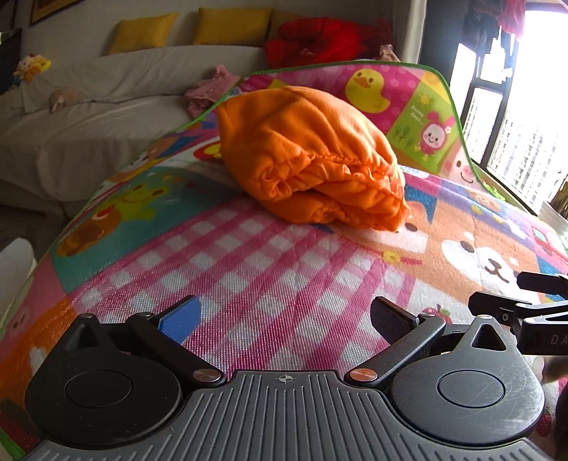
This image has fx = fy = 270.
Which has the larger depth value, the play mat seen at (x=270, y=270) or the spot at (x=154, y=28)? the spot at (x=154, y=28)
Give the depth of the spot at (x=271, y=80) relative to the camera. 71.0 cm
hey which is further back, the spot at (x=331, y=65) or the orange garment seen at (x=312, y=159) the spot at (x=331, y=65)
